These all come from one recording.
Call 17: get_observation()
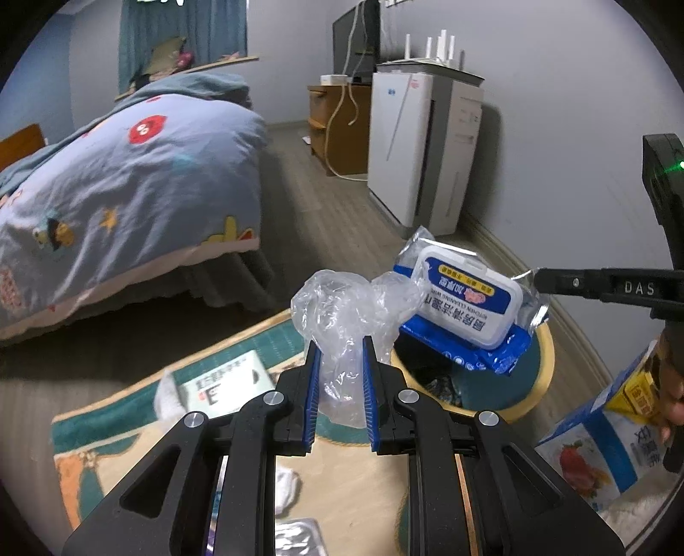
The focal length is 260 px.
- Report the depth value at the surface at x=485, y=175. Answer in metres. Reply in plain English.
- The camera depth at the surface at x=485, y=175 is 0.766 m.
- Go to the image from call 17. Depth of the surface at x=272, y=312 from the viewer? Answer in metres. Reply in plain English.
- Seen from the camera, the surface at x=272, y=312 lies at a depth of 0.652 m.
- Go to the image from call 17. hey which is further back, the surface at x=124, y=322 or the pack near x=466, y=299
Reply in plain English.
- Looking at the surface at x=124, y=322 and the pack near x=466, y=299, the one further back is the surface at x=124, y=322.
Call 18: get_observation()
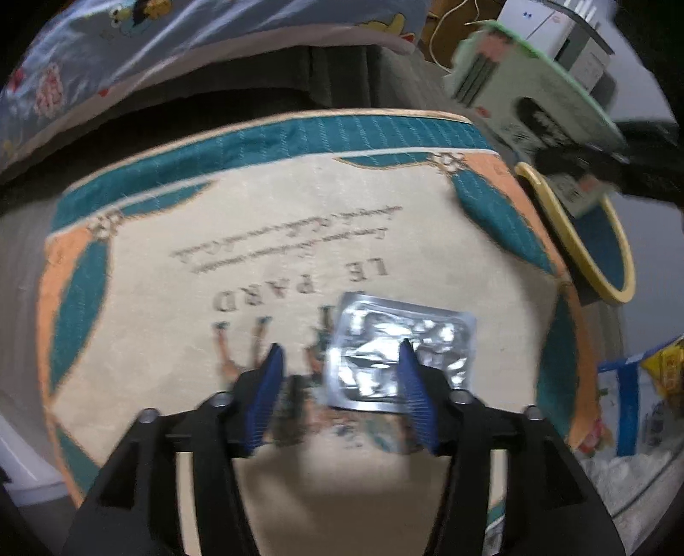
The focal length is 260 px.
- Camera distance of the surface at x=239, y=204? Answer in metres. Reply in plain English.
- The range from the camera to the surface at x=239, y=204 is 0.177 m.
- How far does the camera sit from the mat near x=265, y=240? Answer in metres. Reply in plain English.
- Along the camera's viewing axis, the mat near x=265, y=240 is 0.170 m out.
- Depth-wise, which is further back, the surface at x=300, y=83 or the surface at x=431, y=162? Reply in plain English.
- Of the surface at x=300, y=83 and the surface at x=431, y=162, the one with the larger depth is the surface at x=300, y=83.
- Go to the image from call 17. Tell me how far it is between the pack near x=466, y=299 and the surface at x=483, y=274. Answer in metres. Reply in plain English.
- The straight-line distance between the pack near x=466, y=299 and the surface at x=483, y=274 is 0.025 m.
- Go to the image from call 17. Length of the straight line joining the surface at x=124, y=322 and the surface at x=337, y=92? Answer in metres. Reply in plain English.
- The vector from the surface at x=124, y=322 to the surface at x=337, y=92 has a length of 1.281 m.
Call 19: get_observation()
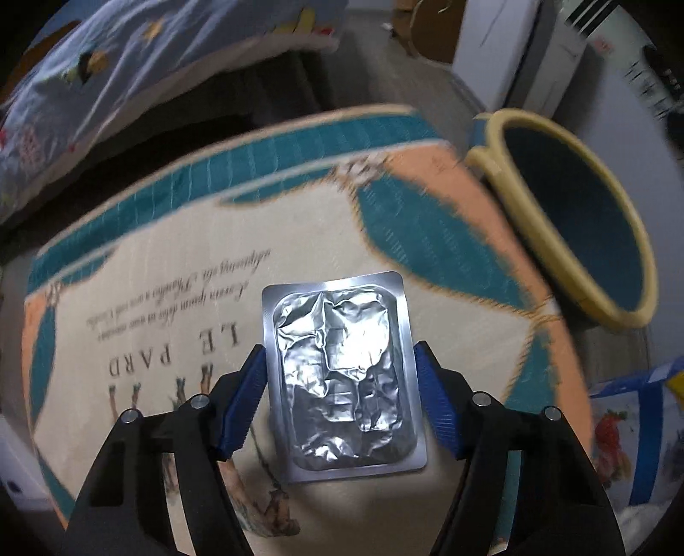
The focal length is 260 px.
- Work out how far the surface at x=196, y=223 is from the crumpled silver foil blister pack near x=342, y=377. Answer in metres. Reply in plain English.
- The crumpled silver foil blister pack near x=342, y=377 lies at a distance from the surface at x=196, y=223 of about 0.147 m.
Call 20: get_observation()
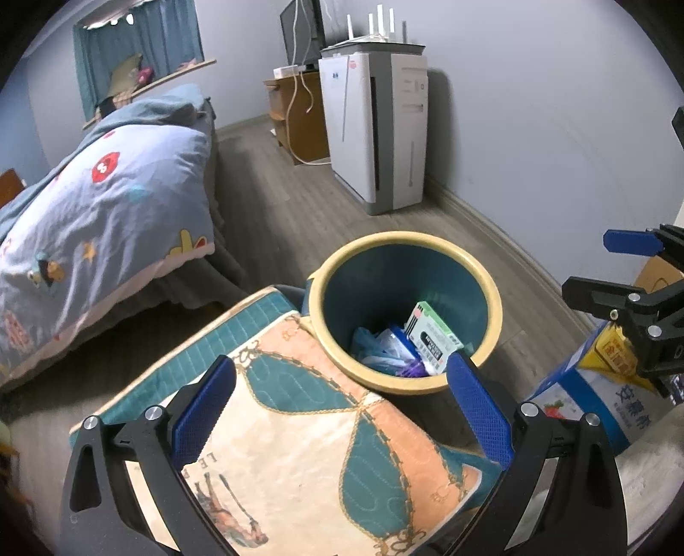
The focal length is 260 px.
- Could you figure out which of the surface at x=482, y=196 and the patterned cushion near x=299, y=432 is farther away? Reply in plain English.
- Looking at the surface at x=482, y=196 and the patterned cushion near x=299, y=432, the one further back is the surface at x=482, y=196.
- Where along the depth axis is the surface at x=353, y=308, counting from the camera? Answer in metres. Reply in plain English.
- The camera sees the surface at x=353, y=308 at a depth of 0.469 m.
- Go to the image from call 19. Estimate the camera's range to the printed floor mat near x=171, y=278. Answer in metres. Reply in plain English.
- From the lens, the printed floor mat near x=171, y=278 is about 0.148 m away.
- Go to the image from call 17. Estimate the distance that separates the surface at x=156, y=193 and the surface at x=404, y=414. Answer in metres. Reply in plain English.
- The distance of the surface at x=156, y=193 from the surface at x=404, y=414 is about 0.413 m.
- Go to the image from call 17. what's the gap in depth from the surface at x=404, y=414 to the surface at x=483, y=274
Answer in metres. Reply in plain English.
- How much farther the surface at x=483, y=274 is than the surface at x=404, y=414 from the camera: 0.112 m.
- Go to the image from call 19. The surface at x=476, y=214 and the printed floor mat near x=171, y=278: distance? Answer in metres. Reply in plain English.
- The 3D distance between the surface at x=476, y=214 and the printed floor mat near x=171, y=278 comes to 0.212 m.
